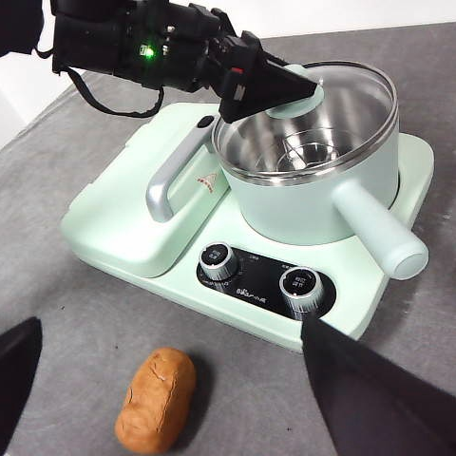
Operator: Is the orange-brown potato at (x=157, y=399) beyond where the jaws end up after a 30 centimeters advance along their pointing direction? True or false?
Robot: False
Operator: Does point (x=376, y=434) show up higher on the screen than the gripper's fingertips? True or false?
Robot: False
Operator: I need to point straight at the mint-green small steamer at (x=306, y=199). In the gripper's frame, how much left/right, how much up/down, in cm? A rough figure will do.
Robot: 11 centimeters right / 4 centimeters down
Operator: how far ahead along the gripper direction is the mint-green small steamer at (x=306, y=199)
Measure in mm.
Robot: Approx. 234 millimeters
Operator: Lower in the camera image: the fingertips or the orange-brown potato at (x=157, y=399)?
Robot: The orange-brown potato at (x=157, y=399)
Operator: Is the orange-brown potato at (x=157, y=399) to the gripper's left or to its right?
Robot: Left
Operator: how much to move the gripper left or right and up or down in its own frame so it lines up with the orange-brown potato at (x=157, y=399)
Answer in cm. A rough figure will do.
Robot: 1 centimeter left / 20 centimeters down
